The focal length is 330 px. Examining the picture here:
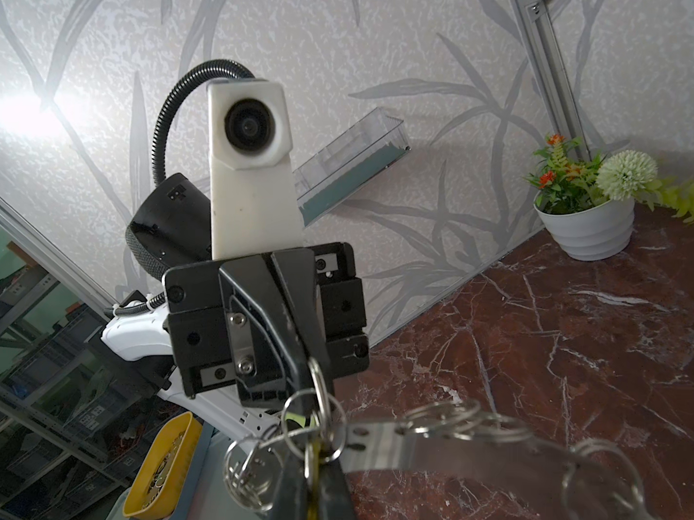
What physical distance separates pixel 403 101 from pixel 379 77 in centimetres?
6.6

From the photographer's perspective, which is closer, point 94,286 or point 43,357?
point 94,286

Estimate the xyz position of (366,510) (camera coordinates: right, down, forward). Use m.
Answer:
(0.029, 0.374, 0.513)

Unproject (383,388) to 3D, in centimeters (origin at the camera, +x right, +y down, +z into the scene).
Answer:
(7.0, 24.8, 67.7)

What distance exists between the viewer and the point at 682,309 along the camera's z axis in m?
0.50

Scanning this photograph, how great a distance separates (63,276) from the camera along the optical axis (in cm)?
64.4

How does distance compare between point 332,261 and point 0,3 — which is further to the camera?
point 0,3

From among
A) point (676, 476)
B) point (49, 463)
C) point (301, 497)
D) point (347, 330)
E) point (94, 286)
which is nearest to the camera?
point (301, 497)

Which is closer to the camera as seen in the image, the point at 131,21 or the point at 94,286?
the point at 131,21

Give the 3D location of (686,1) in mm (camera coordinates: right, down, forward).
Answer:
(423, -304, 487)

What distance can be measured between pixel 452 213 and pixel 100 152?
0.76 m

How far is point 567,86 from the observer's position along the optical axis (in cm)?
71.0

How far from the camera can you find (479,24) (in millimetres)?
670

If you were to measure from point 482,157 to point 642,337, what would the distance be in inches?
16.62

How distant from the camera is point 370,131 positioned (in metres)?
0.66

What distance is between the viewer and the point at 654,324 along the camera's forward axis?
19.92 inches

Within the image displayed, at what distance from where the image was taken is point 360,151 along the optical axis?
0.65 metres

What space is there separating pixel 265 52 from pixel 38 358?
2.46 m

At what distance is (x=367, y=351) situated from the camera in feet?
0.60

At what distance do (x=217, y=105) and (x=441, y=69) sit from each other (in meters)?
0.67

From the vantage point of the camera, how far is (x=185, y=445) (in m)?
0.79

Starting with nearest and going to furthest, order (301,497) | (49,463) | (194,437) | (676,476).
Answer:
1. (301,497)
2. (676,476)
3. (194,437)
4. (49,463)

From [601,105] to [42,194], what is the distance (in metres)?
1.09
